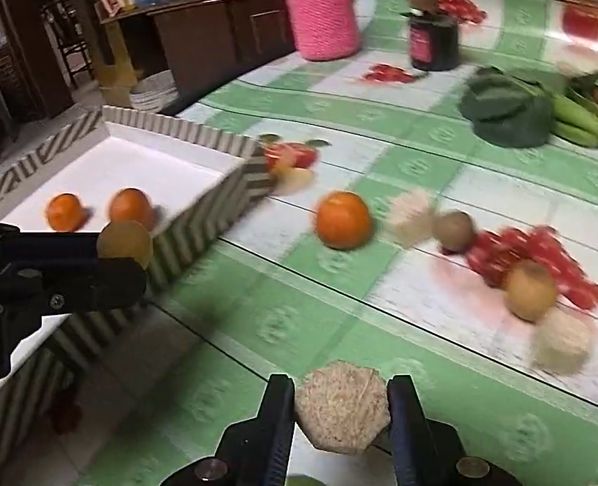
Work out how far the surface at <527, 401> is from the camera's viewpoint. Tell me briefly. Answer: Measured from the camera, the surface at <527, 401> is 155 millimeters away.
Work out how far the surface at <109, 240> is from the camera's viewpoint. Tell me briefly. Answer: Measured from the camera, the surface at <109, 240> is 158 millimeters away.
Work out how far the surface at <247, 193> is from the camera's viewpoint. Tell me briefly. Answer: Measured from the camera, the surface at <247, 193> is 278 millimeters away.
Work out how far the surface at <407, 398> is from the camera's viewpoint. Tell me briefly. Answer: Measured from the camera, the surface at <407, 398> is 101 millimeters away.
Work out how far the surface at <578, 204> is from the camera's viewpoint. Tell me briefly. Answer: Measured from the camera, the surface at <578, 204> is 234 millimeters away.
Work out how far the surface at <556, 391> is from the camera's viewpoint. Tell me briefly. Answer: Measured from the camera, the surface at <556, 391> is 154 millimeters away.
